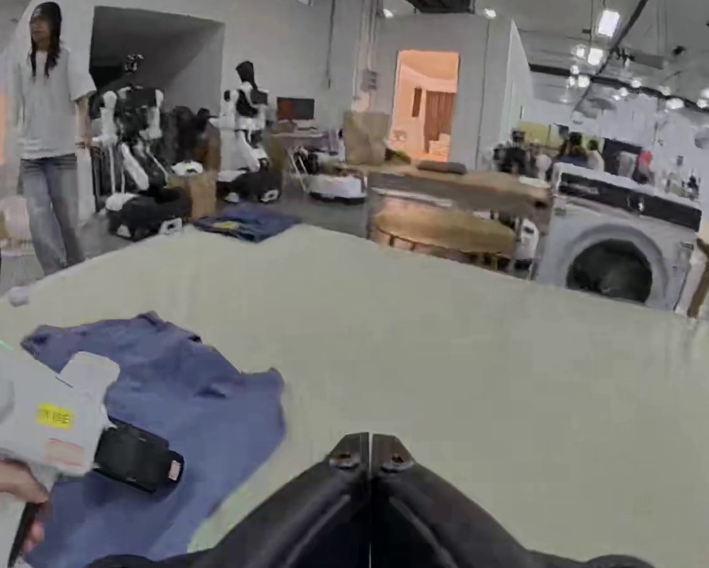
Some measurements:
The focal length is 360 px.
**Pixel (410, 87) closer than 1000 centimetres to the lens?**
Yes

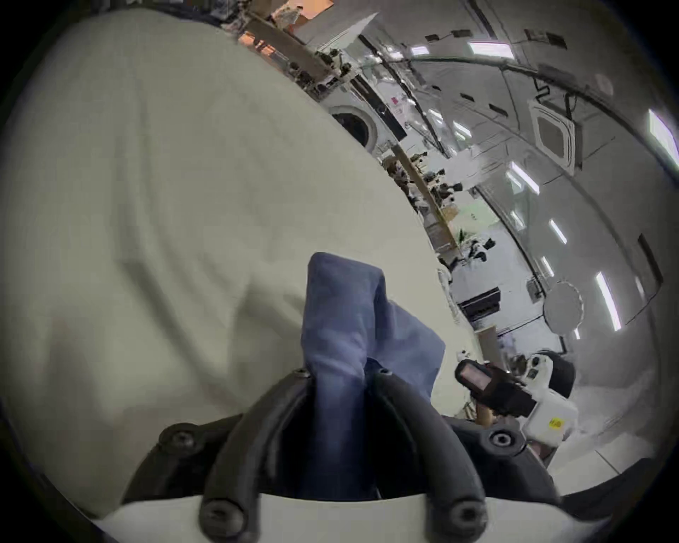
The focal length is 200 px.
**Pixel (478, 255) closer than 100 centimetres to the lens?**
No

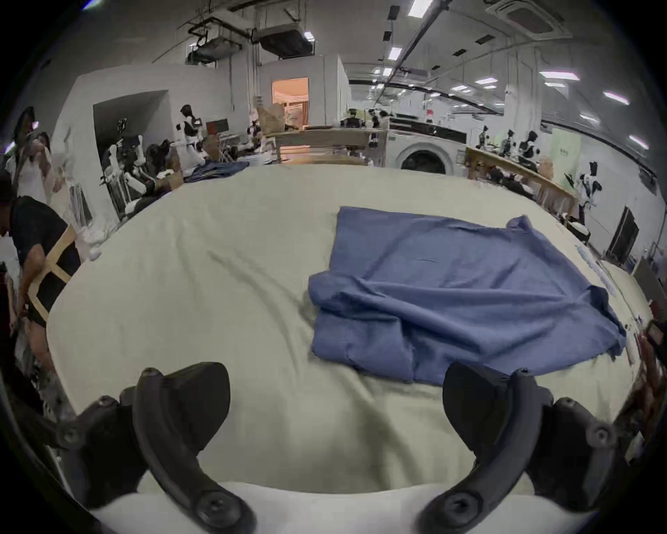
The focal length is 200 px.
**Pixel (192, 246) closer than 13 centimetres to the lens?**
No

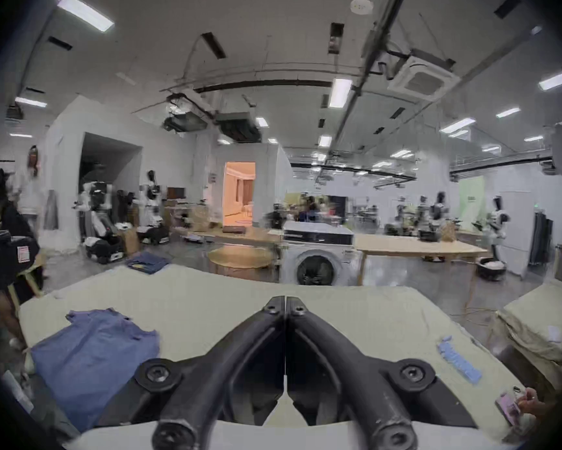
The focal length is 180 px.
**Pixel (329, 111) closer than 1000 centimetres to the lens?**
Yes

